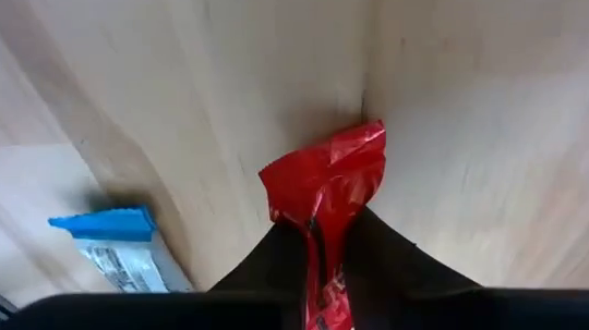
Comparing the red-wrapped candy at (324, 203) and the blue-and-white candy at (115, 244), the smaller distance from the camera belongs to the red-wrapped candy.
From where the picture was taken, the surface at (92, 222) is about 11.8 cm away.
Straight-line distance, the blue-and-white candy at (115, 244) to the red-wrapped candy at (324, 203): 7.7 cm.
The surface at (523, 183) is at a depth of 9.4 cm.
The z-distance from the camera to the surface at (251, 190) is 10.7 cm.
